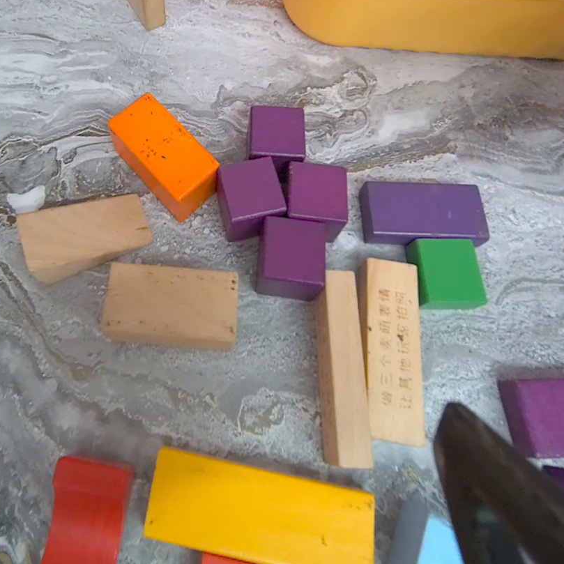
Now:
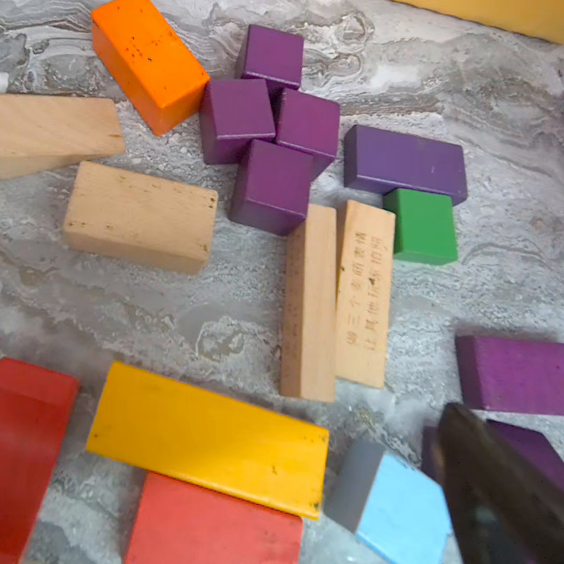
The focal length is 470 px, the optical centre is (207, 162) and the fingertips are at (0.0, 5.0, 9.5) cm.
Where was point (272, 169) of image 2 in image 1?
[287, 243]
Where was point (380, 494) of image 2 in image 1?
[430, 558]
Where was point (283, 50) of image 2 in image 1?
[285, 125]
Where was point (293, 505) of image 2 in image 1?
out of view
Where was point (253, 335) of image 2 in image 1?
[291, 404]
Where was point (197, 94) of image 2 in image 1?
[211, 180]
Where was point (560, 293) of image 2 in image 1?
out of view
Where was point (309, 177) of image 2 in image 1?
[323, 244]
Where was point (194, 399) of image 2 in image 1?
[238, 476]
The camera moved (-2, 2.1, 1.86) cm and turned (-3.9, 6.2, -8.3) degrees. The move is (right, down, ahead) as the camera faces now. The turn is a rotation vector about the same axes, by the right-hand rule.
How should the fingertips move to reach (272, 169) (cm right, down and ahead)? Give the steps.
Match in image 1: (287, 243)
Lens distortion: small, but non-square pixels can throw off triangulation
Depth ≈ 21.1 cm
Right of the camera = (x - centre x) * depth / focal length = (272 - 207) * 21.1 / 470 = 2.9 cm
Down from the camera = (y - centre y) * depth / focal length = (169 - 162) * 21.1 / 470 = 0.3 cm
Offset = (right, down, depth) - fingertips = (2.9, 0.3, 21.1) - (0.0, 5.0, 9.5) = (2.9, -4.7, 11.6) cm
Would the fingertips close on that exact spot? no
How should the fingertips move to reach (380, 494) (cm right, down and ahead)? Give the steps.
Match in image 1: (430, 558)
Lens distortion: small
Without the rotation = (430, 558) rotated by (3.9, -6.2, 8.3) degrees = (310, 515)
Disparity in x = 310 - 380 = -70 px
Pixels from centre = 310 - 207 = 103 px
Depth = (focal length * move right - pixels from centre * move ahead) / disparity = (470 * (-2) - 103 * 1.86) / (-70) = (-940 - 191.58) / (-70) = -1131.58 / (-70) = 16.2 cm
Right of the camera ≈ 6.0 cm
Down from the camera ≈ 10.8 cm
Offset = (right, down, depth) - fingertips = (6.0, 10.8, 16.2) - (0.0, 5.0, 9.5) = (6.0, 5.8, 6.7) cm
Would the fingertips close on that exact spot? no
